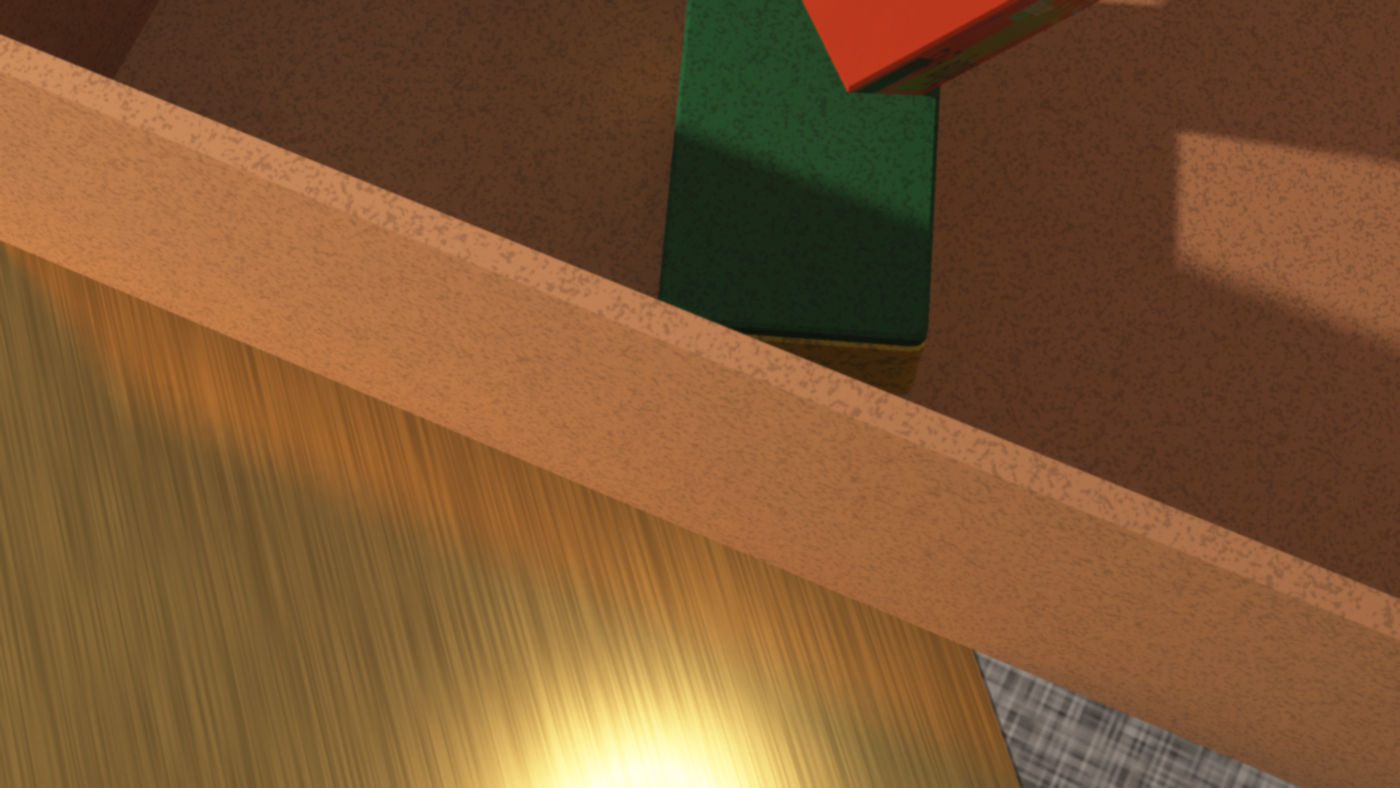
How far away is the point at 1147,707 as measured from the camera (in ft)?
1.33

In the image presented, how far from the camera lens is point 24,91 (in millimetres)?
343

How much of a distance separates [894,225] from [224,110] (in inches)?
6.64

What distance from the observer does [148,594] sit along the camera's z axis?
0.43m

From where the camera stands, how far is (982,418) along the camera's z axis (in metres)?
0.44

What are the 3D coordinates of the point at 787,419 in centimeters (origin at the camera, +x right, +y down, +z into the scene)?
(1.5, 0.4, 33.1)

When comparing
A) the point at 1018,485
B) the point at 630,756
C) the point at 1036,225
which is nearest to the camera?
the point at 1018,485

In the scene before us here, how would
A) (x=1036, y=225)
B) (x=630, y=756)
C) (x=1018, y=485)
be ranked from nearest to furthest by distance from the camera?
(x=1018, y=485) < (x=630, y=756) < (x=1036, y=225)

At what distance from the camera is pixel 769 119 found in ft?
1.38

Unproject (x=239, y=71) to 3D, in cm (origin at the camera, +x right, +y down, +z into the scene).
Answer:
(-11.2, -7.9, 46.9)

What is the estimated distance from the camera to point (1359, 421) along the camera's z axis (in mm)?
436

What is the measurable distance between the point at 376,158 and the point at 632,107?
0.06 metres

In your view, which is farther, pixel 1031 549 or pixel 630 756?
pixel 630 756

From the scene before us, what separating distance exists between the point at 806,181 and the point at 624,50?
0.256ft

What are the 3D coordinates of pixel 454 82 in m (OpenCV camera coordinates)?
(-0.060, -0.076, 0.467)

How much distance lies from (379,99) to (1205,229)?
19.9cm

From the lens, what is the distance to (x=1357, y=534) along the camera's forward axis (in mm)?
428

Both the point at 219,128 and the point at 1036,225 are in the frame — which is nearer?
the point at 219,128

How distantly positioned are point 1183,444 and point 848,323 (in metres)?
0.09

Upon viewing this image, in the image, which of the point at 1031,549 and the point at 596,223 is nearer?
the point at 1031,549

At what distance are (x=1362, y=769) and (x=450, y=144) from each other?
0.25 m

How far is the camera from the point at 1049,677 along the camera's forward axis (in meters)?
0.42

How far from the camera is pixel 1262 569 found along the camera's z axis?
306 millimetres
